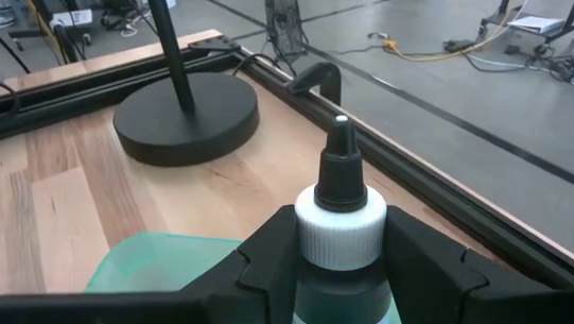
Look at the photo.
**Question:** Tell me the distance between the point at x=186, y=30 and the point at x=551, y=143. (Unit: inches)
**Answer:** 115.5 in

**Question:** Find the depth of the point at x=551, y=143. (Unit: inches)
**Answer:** 65.7 in

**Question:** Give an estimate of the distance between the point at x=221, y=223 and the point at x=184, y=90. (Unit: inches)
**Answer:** 6.3 in

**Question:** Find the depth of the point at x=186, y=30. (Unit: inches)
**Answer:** 125.0 in

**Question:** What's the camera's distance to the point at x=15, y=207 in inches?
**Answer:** 12.3 in

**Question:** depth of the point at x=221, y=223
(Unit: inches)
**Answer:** 11.2 in

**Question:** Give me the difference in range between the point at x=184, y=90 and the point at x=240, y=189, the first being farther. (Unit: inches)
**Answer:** 2.1 in

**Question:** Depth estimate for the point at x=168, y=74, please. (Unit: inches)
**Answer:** 18.4 in

